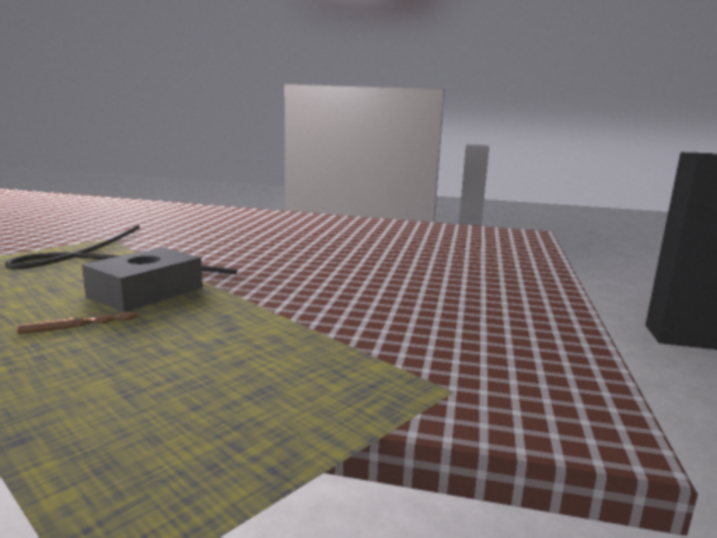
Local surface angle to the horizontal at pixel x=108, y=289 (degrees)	90°
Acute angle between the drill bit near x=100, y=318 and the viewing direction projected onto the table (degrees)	64°
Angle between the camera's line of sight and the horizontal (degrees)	17°
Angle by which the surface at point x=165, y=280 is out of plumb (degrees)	0°
